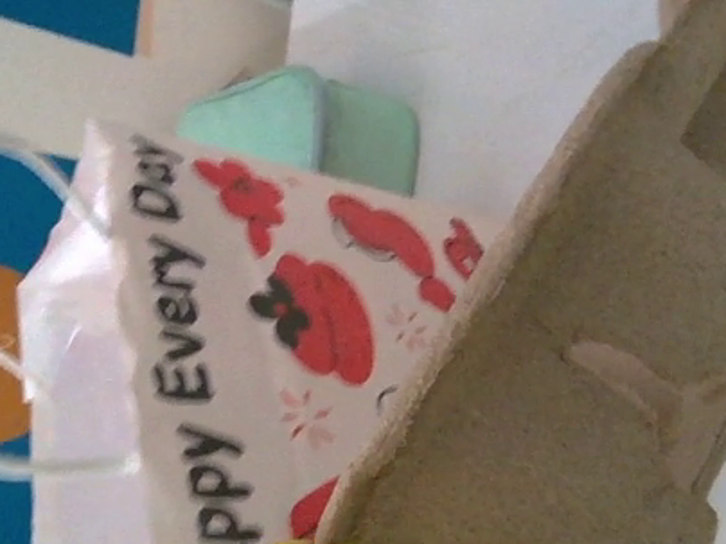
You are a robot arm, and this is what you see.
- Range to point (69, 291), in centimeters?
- 30.4 centimeters from the camera.
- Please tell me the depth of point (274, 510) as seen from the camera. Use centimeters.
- Maybe 20.5 centimeters.
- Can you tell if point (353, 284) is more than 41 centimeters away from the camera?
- No
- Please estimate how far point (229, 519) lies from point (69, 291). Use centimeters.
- Around 15.5 centimeters, point to point.
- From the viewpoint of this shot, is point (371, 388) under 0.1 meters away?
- No
